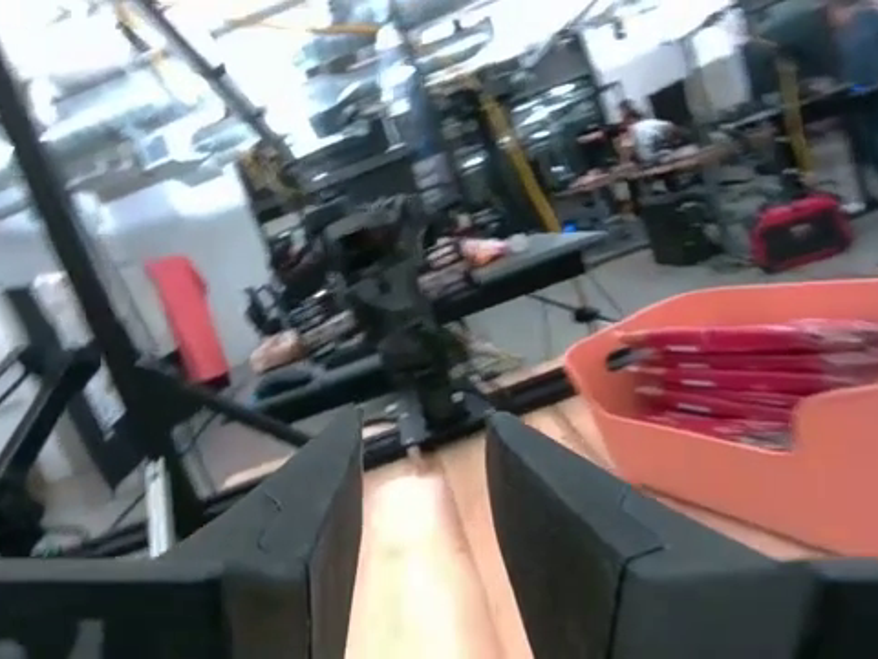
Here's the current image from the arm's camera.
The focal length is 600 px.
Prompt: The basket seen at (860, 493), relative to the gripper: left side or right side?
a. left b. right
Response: b. right

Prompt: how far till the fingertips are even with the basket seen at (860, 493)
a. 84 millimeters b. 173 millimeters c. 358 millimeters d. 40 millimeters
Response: b. 173 millimeters

